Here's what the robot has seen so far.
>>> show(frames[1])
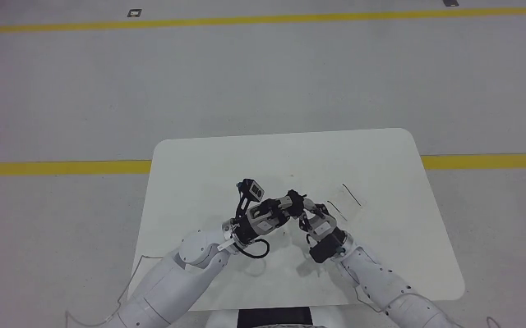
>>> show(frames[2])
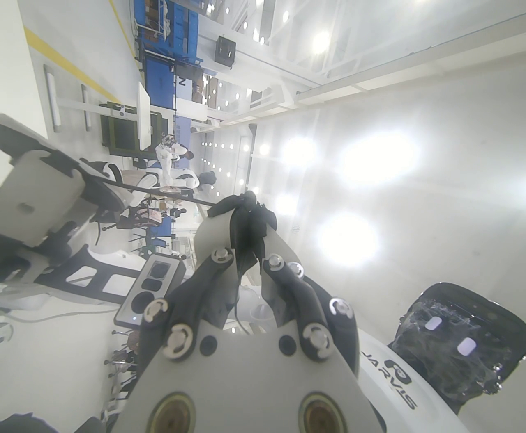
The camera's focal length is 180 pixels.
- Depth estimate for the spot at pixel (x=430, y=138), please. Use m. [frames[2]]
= 2.97
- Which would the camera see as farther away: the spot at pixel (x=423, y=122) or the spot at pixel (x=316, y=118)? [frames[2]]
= spot at pixel (x=316, y=118)
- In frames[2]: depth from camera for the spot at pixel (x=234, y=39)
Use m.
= 5.01
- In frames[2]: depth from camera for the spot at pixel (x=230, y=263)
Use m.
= 0.09
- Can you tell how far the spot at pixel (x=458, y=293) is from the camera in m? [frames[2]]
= 0.42
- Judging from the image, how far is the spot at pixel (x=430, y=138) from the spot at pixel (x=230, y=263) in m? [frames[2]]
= 4.27
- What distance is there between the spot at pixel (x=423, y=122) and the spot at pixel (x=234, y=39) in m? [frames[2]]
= 5.06
